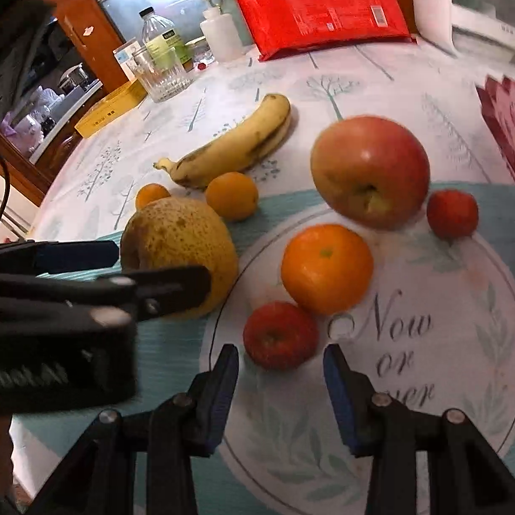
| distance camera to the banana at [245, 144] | 174 millimeters |
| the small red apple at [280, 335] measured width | 35 millimeters |
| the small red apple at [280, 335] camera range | 111 millimeters |
